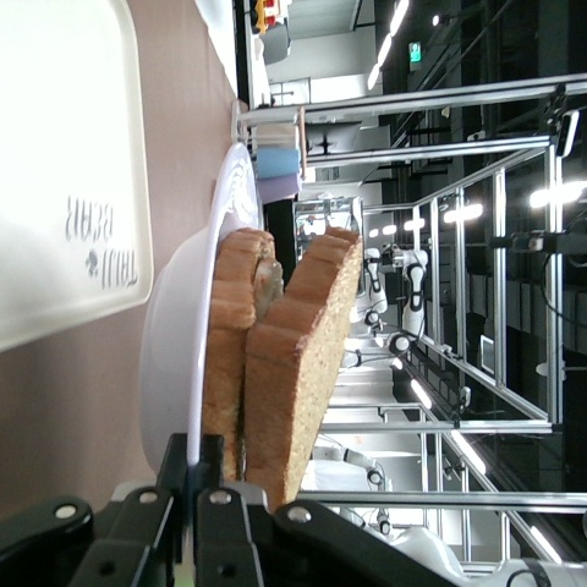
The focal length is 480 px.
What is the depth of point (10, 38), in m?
0.257
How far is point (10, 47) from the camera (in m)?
0.257
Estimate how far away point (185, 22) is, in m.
0.713
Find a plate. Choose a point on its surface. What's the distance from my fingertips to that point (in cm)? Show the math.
Where the fingertips would meet: pixel (195, 478), depth ≈ 16.4 cm
Plate: pixel (176, 321), depth ≈ 16.6 cm
Forward = object depth - fingertip depth = 16.6 - 16.4 = 0.2 cm
Right of the fingertips ≈ -0.7 cm
Down from the fingertips ≈ -5.5 cm
Straight-line distance = √(forward² + right² + down²) = √(0.2² + (-0.7)² + (-5.5)²) = 5.5 cm
